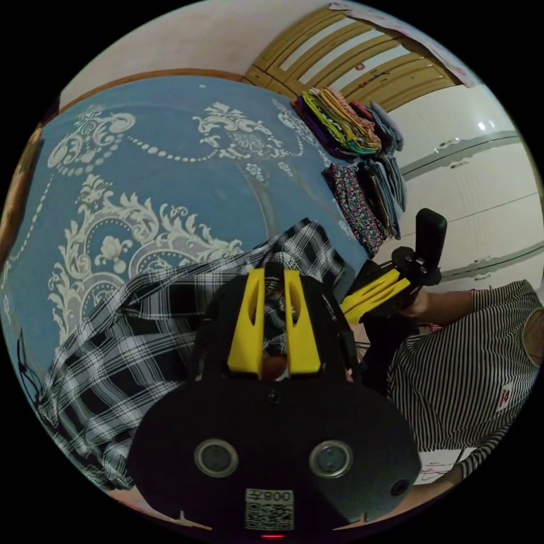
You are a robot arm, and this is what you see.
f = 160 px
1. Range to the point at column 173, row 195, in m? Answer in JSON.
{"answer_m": 0.251}
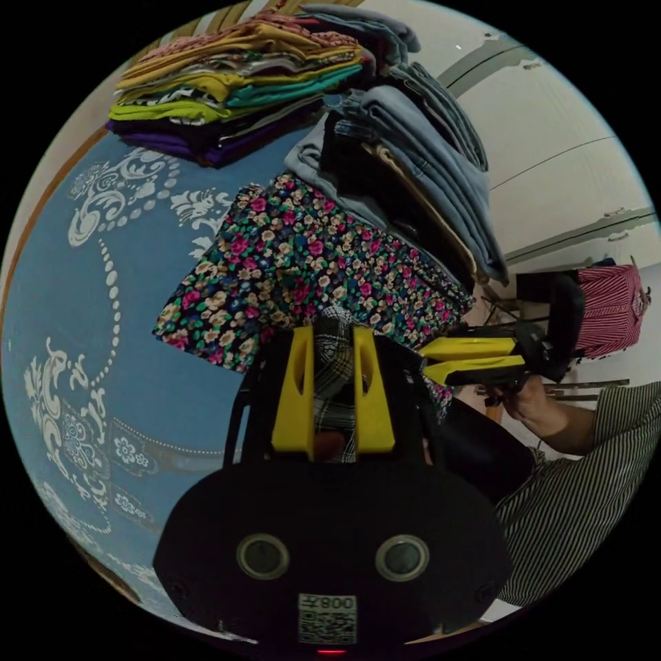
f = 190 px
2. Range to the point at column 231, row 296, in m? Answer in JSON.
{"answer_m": 0.168}
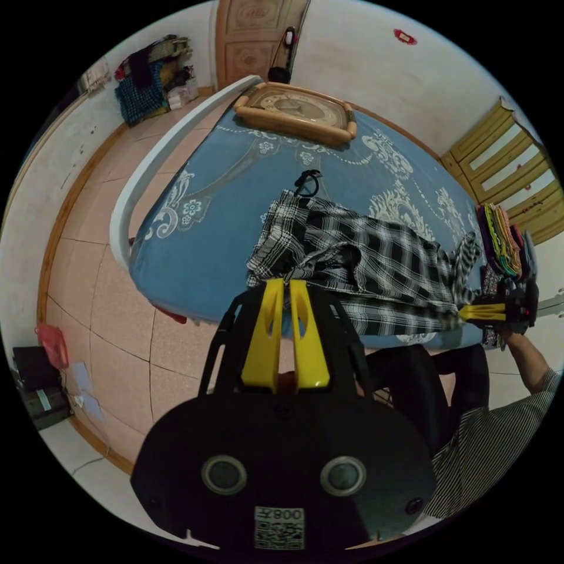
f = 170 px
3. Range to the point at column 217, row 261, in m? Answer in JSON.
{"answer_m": 0.320}
